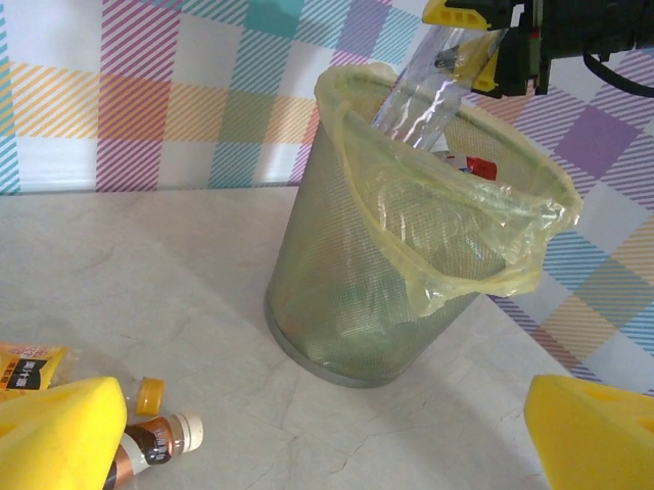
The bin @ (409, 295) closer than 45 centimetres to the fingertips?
yes

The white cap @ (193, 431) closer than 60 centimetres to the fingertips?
yes

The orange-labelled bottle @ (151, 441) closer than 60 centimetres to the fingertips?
yes

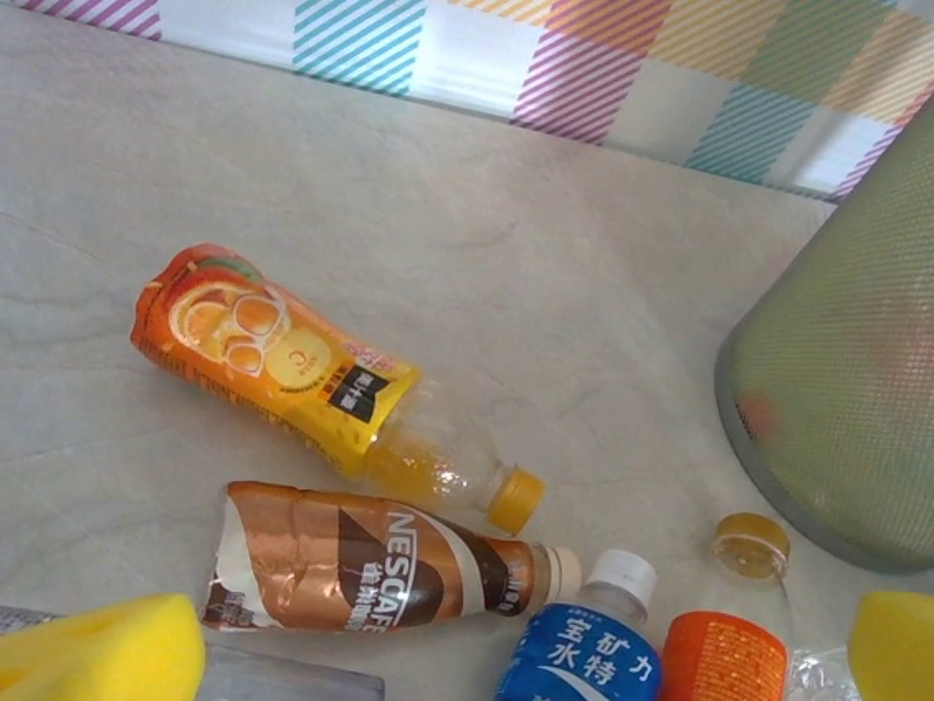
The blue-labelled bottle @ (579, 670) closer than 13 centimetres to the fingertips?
no

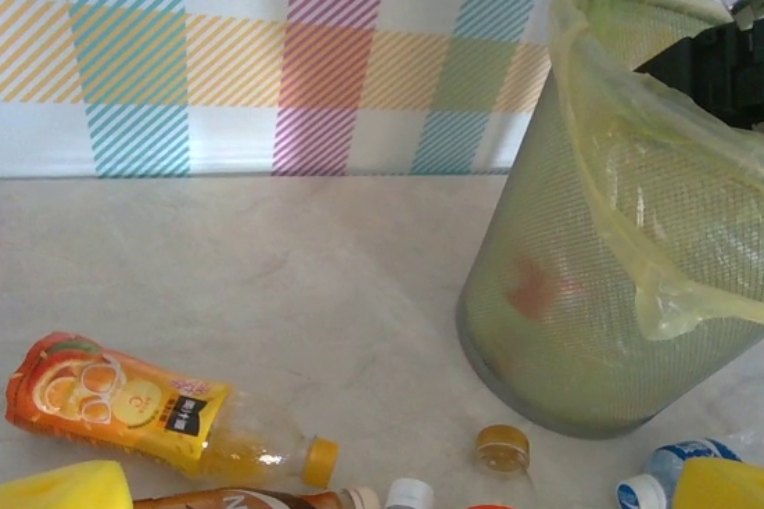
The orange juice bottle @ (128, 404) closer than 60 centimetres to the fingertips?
yes

